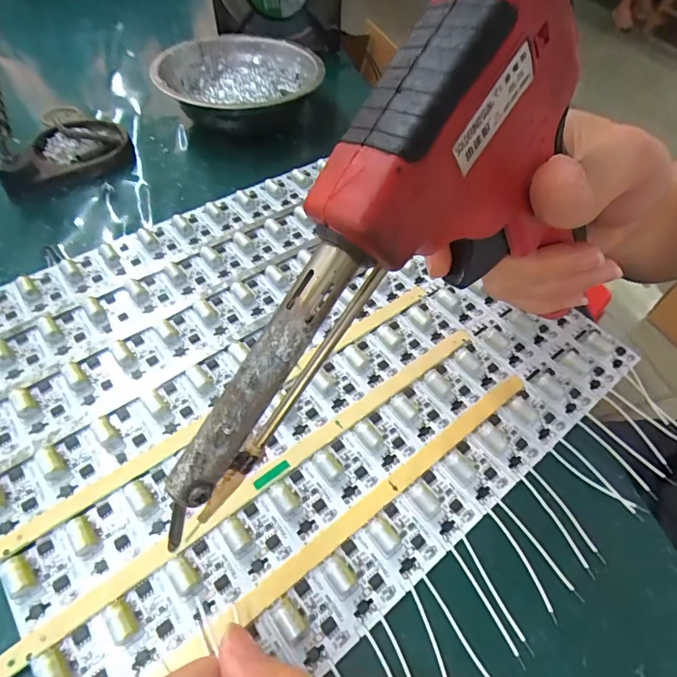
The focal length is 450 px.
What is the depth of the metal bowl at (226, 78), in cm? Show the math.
Edge pixels: (149, 75), (325, 75)
True size ≈ 14.4 cm
Size in pixels = 325 − 149 = 176 px
Distance from the camera = focal length × true size ÷ size in pixels = 450 × 14.4 ÷ 176 = 36.8 cm
